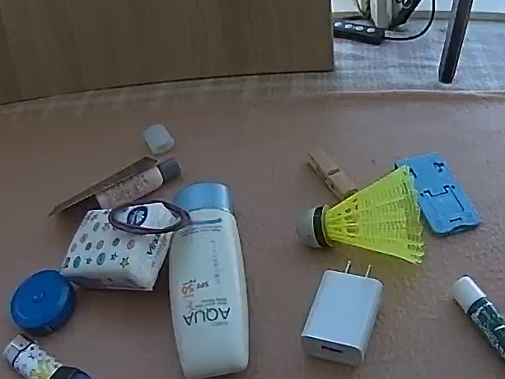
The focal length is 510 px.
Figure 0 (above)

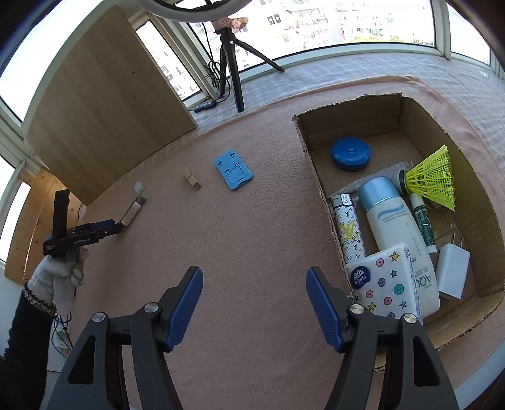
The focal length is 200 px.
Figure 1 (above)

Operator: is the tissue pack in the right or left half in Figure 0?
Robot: left
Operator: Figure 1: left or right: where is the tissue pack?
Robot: right
